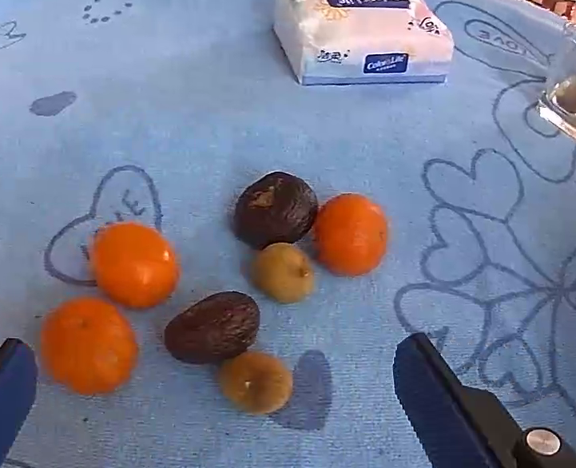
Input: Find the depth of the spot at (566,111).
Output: 0.350 metres
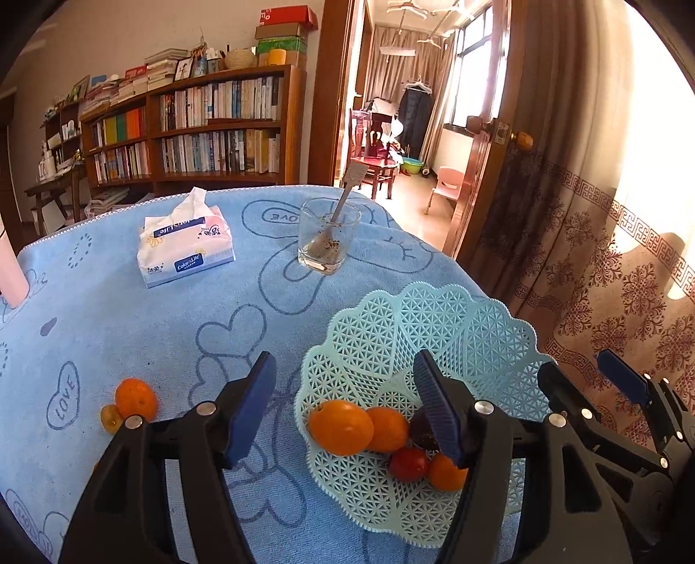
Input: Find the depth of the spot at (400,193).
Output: 3.053 metres
